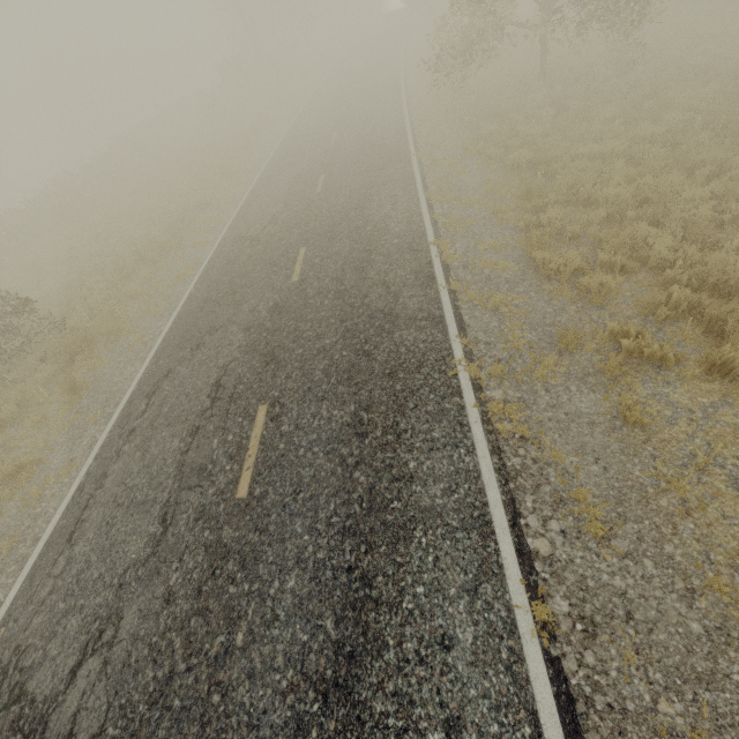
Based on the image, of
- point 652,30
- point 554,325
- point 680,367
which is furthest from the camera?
point 652,30

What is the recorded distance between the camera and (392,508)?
4.94 m

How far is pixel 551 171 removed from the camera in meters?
10.5

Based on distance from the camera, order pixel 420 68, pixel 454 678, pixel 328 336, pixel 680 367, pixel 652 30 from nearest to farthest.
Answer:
pixel 454 678, pixel 680 367, pixel 328 336, pixel 652 30, pixel 420 68

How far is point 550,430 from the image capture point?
5383mm

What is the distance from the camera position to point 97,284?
12602 millimetres

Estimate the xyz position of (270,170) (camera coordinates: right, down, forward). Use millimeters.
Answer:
(-4672, -9425, 17484)

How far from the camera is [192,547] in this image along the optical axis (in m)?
5.23

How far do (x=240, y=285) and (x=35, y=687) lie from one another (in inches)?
334

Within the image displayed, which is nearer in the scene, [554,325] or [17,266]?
[554,325]

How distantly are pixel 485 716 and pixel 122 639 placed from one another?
4345mm

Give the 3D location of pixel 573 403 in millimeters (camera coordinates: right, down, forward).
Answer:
(3077, 514, 5578)

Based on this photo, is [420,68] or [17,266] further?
[420,68]

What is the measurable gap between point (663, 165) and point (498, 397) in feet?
26.1

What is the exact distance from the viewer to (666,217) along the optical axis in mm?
7785

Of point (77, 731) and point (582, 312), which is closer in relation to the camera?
point (77, 731)

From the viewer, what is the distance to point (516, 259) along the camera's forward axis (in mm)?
8352

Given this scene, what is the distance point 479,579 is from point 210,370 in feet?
21.2

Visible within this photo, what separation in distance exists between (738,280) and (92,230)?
23445mm

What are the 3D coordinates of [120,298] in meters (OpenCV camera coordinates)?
(-8.34, -2.38, 12.38)

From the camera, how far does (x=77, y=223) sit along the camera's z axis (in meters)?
18.7
